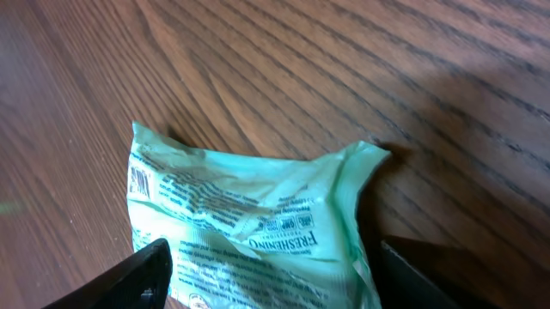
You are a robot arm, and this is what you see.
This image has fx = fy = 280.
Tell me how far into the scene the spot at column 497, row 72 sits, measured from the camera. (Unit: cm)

8.1 cm.

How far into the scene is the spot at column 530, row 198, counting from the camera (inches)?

3.1 in.

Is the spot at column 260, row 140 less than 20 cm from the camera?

Yes.

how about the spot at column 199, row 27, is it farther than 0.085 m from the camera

Yes.

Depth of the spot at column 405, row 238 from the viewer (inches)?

3.7 in.

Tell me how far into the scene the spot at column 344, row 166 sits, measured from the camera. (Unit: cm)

7.7 cm.

